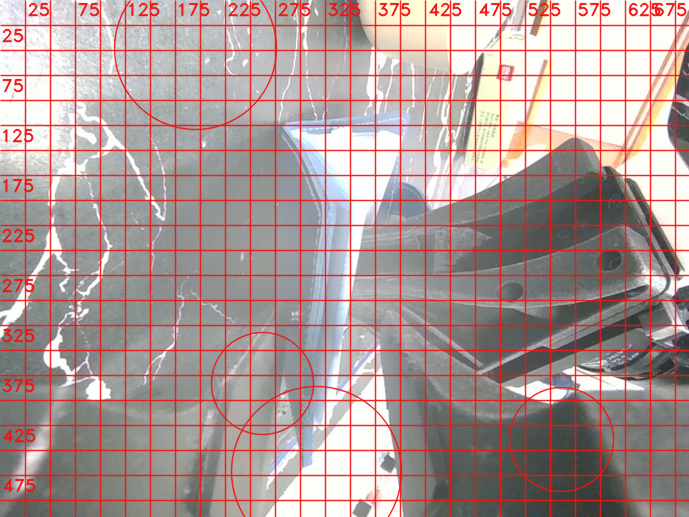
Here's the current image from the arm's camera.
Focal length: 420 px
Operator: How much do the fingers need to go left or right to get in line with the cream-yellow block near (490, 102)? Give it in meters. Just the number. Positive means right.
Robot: 0.138
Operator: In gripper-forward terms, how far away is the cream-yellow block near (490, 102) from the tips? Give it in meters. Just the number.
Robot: 0.272
